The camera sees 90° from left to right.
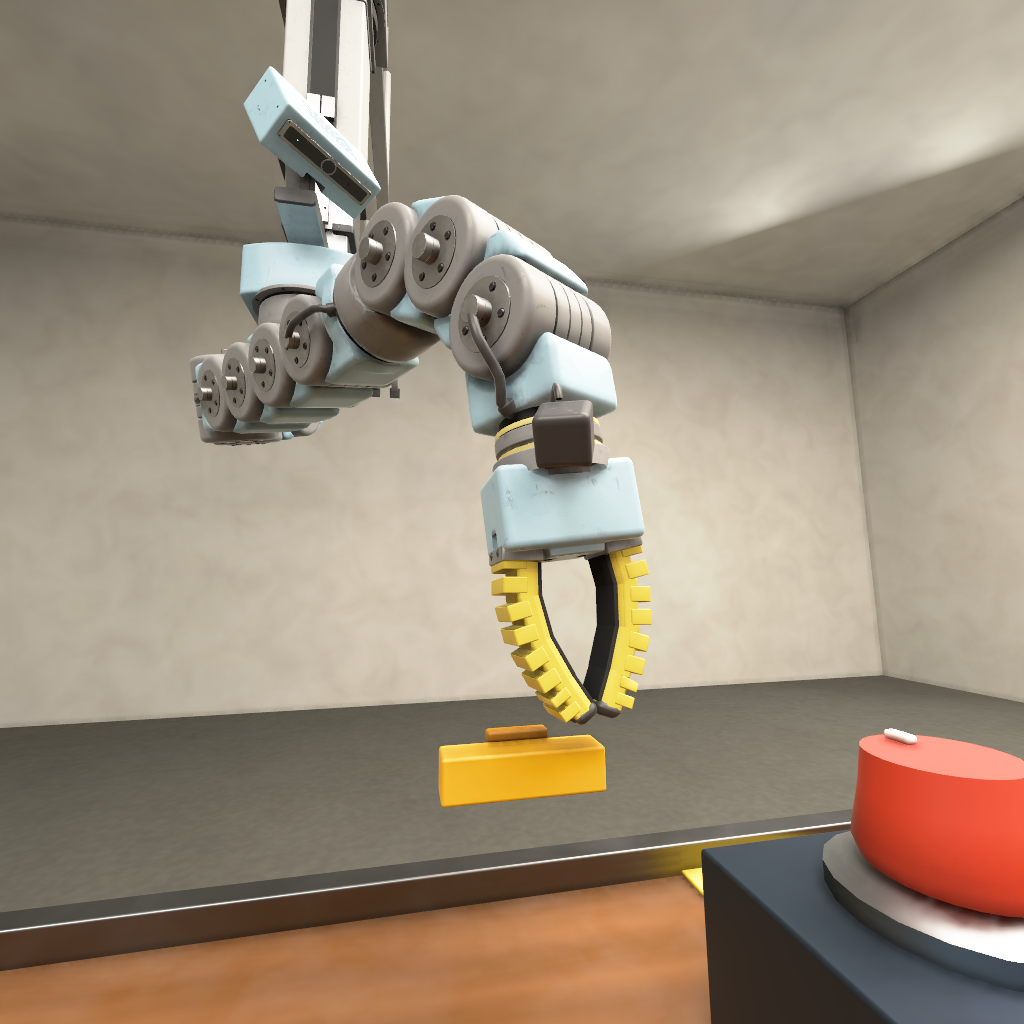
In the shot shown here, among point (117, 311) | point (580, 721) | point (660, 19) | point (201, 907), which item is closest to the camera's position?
point (580, 721)

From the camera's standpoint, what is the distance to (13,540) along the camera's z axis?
4.038 meters

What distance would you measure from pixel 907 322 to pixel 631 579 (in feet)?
21.961

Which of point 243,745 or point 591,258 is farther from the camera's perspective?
point 591,258

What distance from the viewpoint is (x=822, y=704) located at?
424.1cm

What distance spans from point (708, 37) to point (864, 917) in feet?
13.726

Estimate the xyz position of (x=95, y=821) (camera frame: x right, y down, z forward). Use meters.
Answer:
(-1.885, 1.401, 2.301)

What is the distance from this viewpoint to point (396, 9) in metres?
2.818

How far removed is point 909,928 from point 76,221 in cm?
636.4

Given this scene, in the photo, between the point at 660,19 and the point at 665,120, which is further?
the point at 665,120

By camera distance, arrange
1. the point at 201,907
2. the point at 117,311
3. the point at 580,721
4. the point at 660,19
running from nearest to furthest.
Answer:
1. the point at 580,721
2. the point at 201,907
3. the point at 660,19
4. the point at 117,311

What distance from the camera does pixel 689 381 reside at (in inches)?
215.54

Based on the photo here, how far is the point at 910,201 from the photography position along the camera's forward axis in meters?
4.313

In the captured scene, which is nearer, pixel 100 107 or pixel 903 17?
pixel 903 17

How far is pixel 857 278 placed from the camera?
5417 millimetres

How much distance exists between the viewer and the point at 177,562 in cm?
425.0

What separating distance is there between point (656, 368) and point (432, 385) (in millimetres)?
2382

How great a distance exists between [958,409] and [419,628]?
5.393 m

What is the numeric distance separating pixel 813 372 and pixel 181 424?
6522mm

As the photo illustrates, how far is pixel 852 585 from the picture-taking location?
218.07 inches

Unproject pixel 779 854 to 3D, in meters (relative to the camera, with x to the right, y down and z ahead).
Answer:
(0.120, 0.153, 0.228)

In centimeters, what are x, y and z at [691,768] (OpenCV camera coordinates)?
(100.6, 143.7, 284.9)

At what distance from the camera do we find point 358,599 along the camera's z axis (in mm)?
4498
